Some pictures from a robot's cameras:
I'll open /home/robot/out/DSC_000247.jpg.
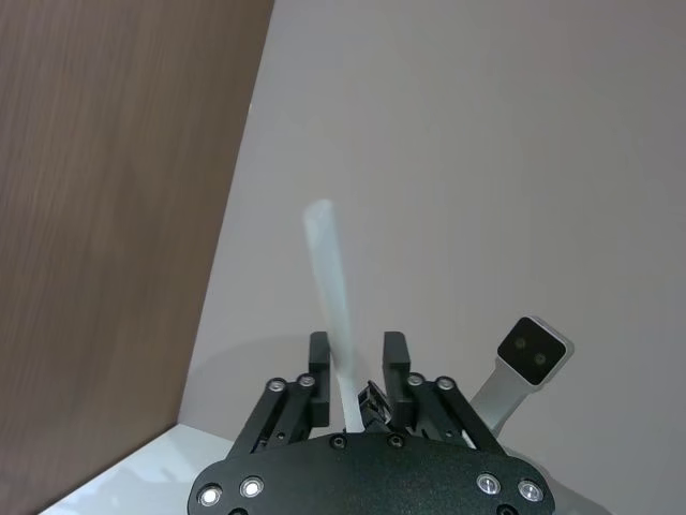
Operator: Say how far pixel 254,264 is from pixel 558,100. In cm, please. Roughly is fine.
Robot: 58 centimeters
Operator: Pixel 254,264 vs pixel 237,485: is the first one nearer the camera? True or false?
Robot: false
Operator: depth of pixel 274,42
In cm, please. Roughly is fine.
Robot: 75 centimeters
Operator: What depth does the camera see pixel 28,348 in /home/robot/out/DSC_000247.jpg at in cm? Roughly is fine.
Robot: 45 centimeters
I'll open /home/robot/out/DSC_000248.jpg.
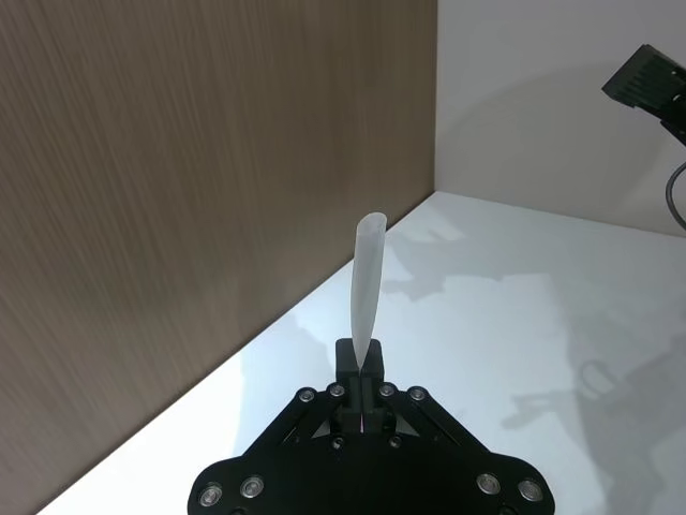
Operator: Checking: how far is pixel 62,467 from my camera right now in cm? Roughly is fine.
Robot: 37 centimeters
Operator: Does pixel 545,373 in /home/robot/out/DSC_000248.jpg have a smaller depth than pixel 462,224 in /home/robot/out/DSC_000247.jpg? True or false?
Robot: true
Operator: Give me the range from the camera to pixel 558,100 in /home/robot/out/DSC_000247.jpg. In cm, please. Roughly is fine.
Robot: 67 centimeters
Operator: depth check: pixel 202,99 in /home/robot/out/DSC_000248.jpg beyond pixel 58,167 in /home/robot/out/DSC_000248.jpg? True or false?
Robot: true
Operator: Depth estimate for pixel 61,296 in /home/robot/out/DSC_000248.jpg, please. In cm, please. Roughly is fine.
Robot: 33 centimeters
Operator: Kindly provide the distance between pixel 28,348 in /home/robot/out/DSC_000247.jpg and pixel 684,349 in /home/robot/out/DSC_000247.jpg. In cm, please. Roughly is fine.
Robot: 89 centimeters
